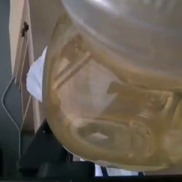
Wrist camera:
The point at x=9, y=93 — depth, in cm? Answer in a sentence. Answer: The camera is 110.4 cm from the point at x=9, y=93.
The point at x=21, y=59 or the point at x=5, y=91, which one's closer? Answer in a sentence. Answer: That would be the point at x=21, y=59.
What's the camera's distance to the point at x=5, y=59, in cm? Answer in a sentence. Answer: The camera is 122.0 cm from the point at x=5, y=59.
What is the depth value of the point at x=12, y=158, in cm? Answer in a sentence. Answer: I'd say 92.8 cm.
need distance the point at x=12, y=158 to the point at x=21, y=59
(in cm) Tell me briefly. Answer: Looks like 53.4 cm.
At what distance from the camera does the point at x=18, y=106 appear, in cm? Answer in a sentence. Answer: The camera is 108.8 cm from the point at x=18, y=106.
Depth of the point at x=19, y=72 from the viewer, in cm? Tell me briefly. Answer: Close to 99.3 cm.
